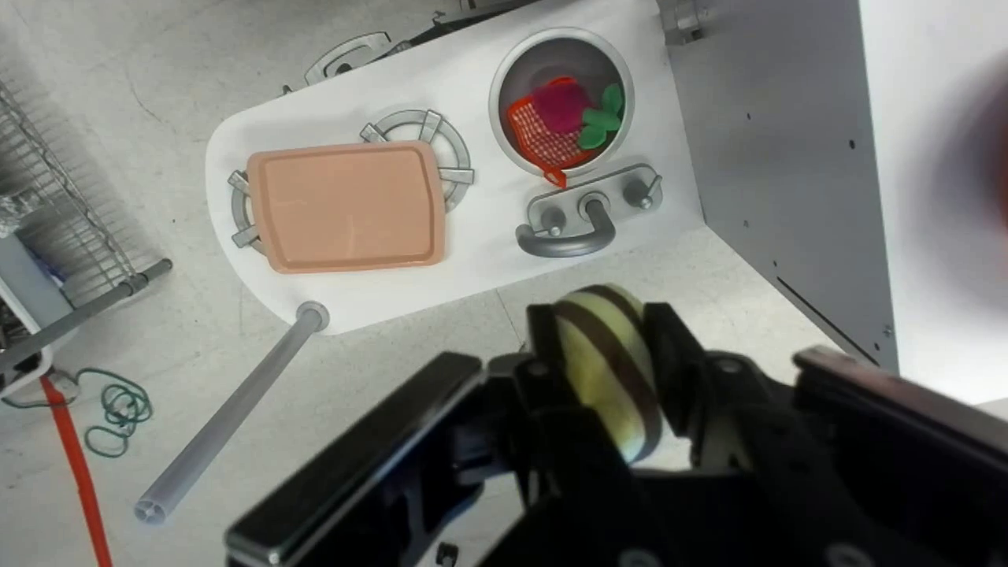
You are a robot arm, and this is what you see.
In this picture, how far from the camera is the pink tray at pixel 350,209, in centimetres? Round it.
69 centimetres
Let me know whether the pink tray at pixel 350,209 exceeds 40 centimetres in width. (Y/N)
N
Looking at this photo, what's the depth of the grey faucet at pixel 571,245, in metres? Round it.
0.56 metres
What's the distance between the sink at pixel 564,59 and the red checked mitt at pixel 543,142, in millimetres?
93 millimetres
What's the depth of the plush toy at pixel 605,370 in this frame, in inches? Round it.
6 inches
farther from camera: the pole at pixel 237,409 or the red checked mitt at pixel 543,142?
the red checked mitt
